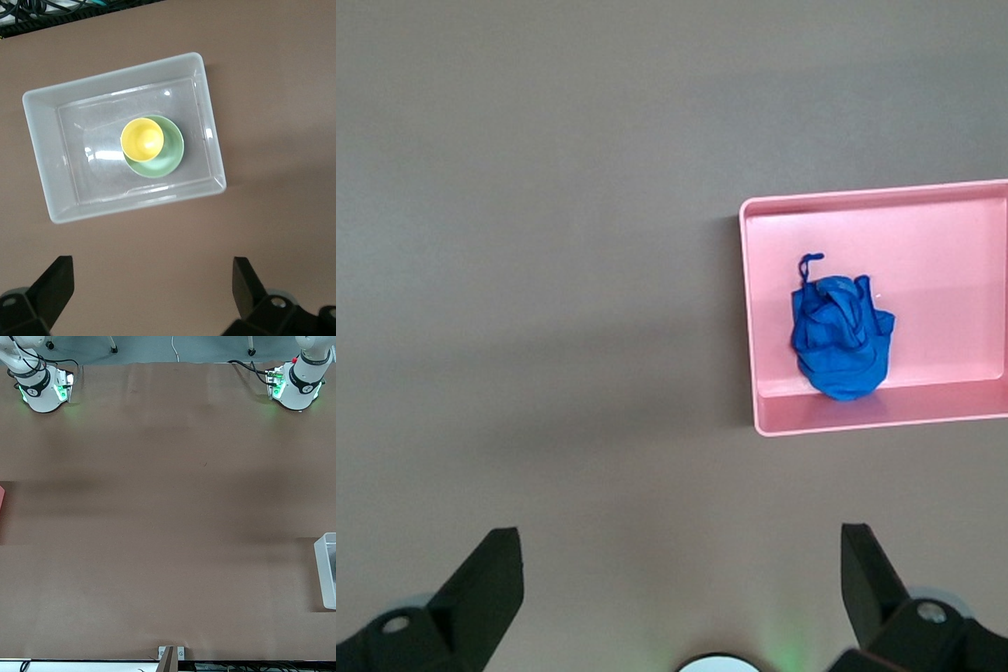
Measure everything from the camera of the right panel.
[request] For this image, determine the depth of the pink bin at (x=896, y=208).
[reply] 591 millimetres.
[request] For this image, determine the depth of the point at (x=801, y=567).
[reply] 685 millimetres.
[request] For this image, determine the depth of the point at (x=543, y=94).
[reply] 601 millimetres.
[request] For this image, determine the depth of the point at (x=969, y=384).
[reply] 614 millimetres.
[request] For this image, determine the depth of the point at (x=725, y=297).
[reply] 627 millimetres.
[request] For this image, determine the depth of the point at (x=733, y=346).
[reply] 637 millimetres.
